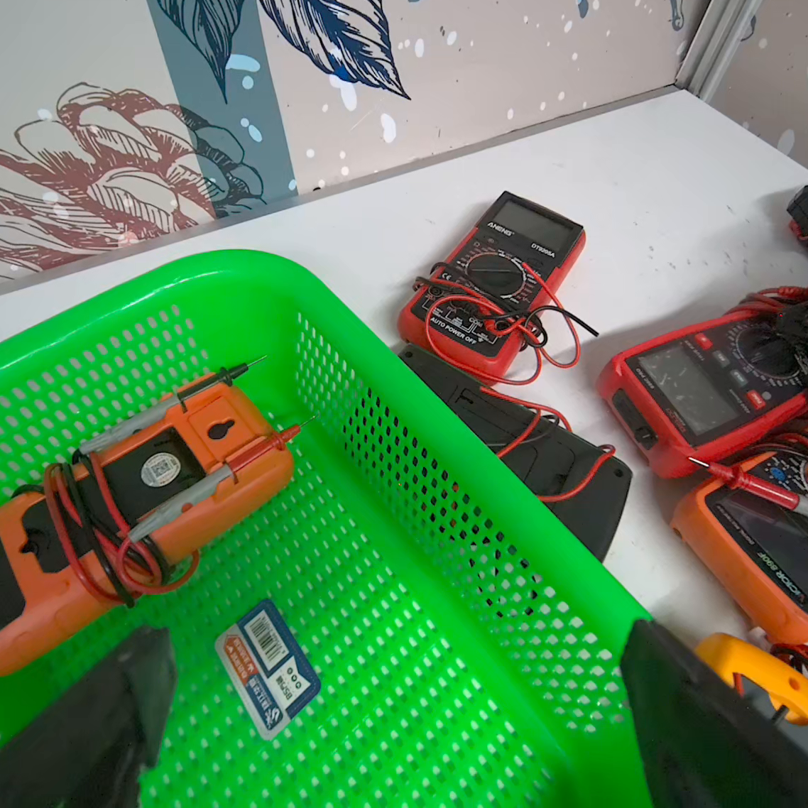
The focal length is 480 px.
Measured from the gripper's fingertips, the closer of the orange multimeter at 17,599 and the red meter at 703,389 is the orange multimeter.
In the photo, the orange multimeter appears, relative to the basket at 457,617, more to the left.
